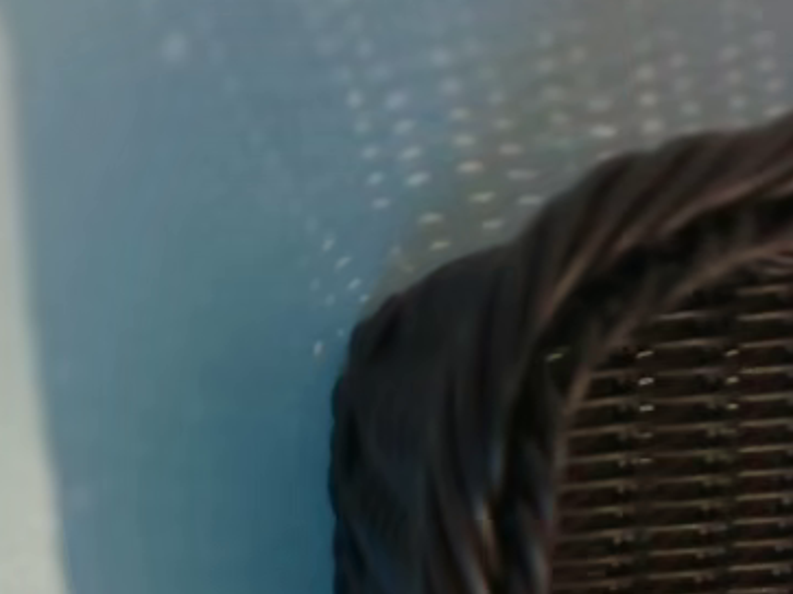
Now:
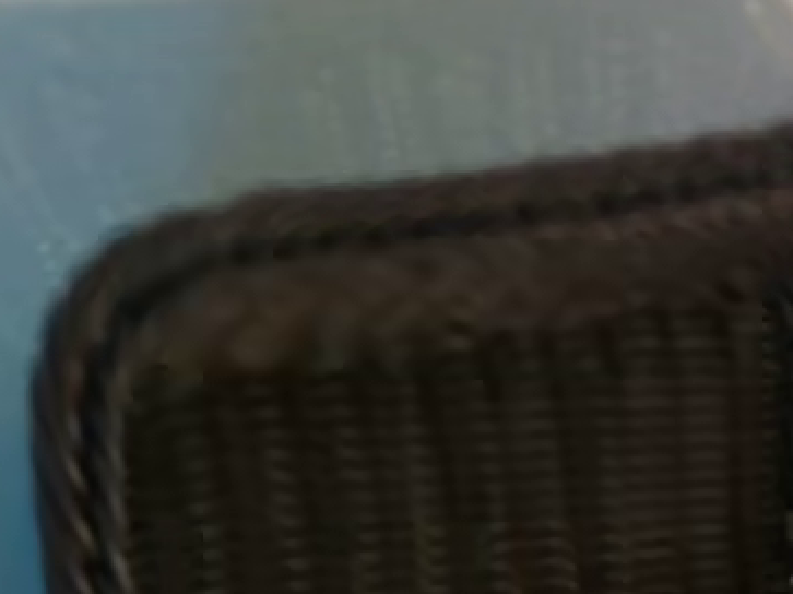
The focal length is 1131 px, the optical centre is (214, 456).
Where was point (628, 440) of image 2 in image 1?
out of view
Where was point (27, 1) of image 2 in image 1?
out of view
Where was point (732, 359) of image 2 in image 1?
out of view
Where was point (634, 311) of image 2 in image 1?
out of view
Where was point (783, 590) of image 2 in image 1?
out of view
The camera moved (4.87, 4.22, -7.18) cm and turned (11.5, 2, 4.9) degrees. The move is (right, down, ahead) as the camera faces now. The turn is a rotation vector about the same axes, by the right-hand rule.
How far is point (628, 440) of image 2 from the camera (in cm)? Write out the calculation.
Match in image 1: out of view, so can't triangulate
Depth ~ 33.1 cm
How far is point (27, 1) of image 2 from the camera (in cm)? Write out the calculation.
Match in image 1: out of view, so can't triangulate
Depth ~ 26.1 cm
